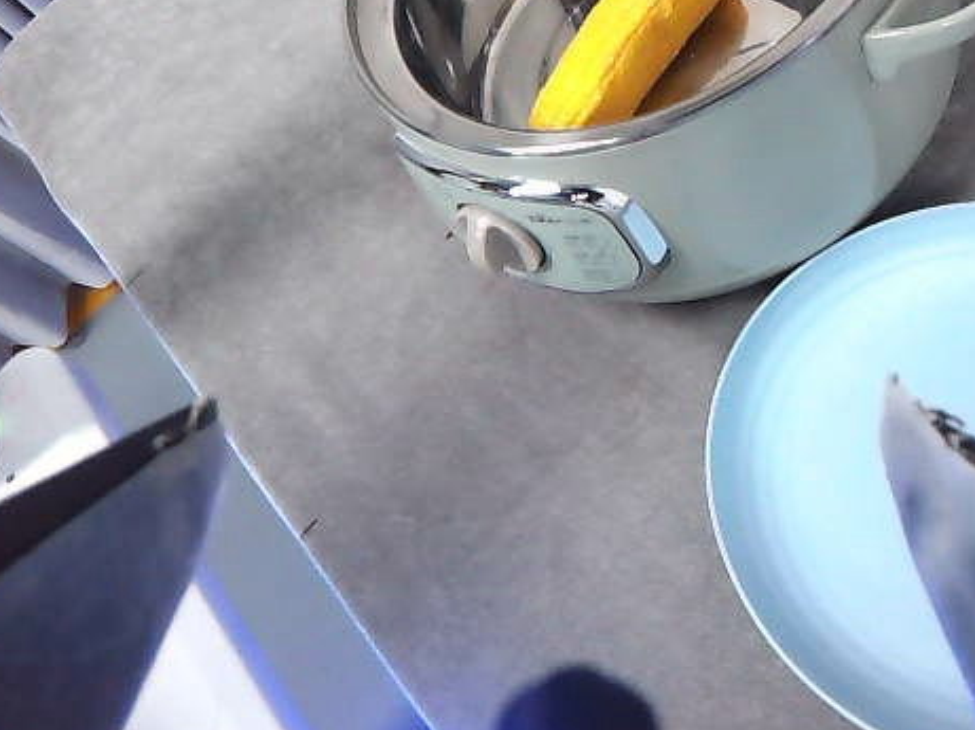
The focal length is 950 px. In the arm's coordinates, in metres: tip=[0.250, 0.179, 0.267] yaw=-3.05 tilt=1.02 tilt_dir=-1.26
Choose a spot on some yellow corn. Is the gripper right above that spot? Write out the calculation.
Yellow corn: at (633, 20)
Where the gripper would land: (793, 718)
Gap right in the picture ≈ -0.023 m
Gap up in the picture ≈ 0.256 m
Picture right, in the arm's axes = (cos(yaw), sin(yaw)) = (cos(-3.05), sin(-3.05)) = (-0.996, -0.091)
Picture up, in the arm's axes = (-sin(yaw), cos(yaw)) = (0.091, -0.996)
Move = gap right × picture right + gap up × picture up = -0.023 × (-0.996, -0.091) + 0.256 × (0.091, -0.996) = (0.046, -0.253) m
Goal = tip + move = (0.250, 0.179) + (0.046, -0.253) = (0.296, -0.074) m
Length of the move = √(0.046² + (-0.253)²) = 0.257 m
Lined up (within 0.02 m)? 0.257 ≥ 0.02, so no
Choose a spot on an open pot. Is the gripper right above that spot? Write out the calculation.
Open pot: at (715, 140)
Where the gripper would land: (793, 718)
Gap right in the picture ≈ 0.010 m (as if seen from straight overhead; perspective puts the point's pixel left of the landing spot)
Gap up in the picture ≈ 0.156 m
Picture right, in the arm's axes = (cos(yaw), sin(yaw)) = (cos(-3.05), sin(-3.05)) = (-0.996, -0.091)
Picture up, in the arm's axes = (-sin(yaw), cos(yaw)) = (0.091, -0.996)
Move = gap right × picture right + gap up × picture up = 0.010 × (-0.996, -0.091) + 0.156 × (0.091, -0.996) = (0.004, -0.156) m
Goal = tip + move = (0.250, 0.179) + (0.004, -0.156) = (0.254, 0.023) m
Length of the move = √(0.004² + (-0.156)²) = 0.156 m
Lined up (within 0.02 m)? 0.156 ≥ 0.02, so no
